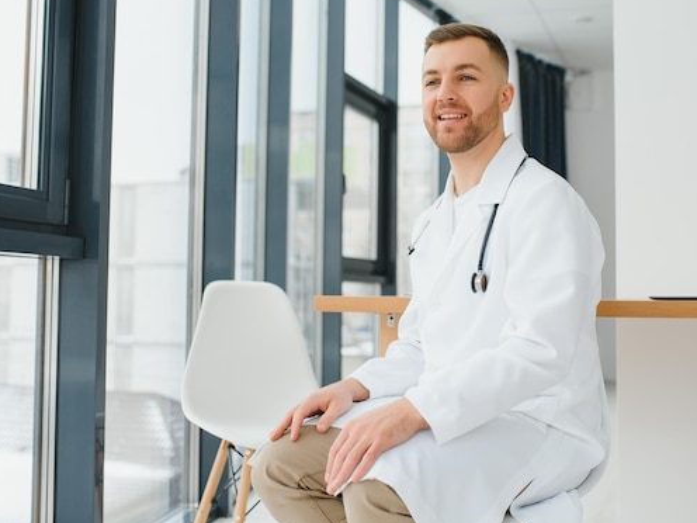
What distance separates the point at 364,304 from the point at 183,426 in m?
0.97

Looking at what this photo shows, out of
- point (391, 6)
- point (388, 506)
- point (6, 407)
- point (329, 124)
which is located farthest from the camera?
point (391, 6)

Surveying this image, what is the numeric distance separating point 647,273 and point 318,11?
212 centimetres

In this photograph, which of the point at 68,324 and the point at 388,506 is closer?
the point at 388,506

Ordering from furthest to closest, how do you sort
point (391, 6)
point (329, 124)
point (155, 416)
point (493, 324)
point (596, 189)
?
point (596, 189), point (391, 6), point (329, 124), point (155, 416), point (493, 324)

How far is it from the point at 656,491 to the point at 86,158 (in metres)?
1.75

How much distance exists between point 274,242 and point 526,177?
6.21 ft

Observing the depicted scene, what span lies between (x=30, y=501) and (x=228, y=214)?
1095 mm

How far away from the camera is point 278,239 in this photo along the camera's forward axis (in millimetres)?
3114

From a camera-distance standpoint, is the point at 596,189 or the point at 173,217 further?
the point at 596,189

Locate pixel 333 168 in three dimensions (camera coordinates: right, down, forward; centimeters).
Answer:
(-7, -43, 363)

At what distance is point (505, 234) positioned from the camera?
1.26m

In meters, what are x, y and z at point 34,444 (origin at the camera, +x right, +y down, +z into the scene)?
(-0.74, 0.43, 1.89)

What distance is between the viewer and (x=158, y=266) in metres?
2.45

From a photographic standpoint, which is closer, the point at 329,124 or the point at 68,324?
the point at 68,324

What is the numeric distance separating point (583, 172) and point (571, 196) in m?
5.66

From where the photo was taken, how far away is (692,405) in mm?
2158

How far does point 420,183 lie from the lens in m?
5.25

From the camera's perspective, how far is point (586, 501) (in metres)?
2.95

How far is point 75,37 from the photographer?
1.91 m

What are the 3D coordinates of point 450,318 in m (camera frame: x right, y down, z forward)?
(0.17, 0.10, 1.33)

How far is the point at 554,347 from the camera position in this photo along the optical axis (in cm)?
113

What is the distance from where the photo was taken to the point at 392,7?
456 cm
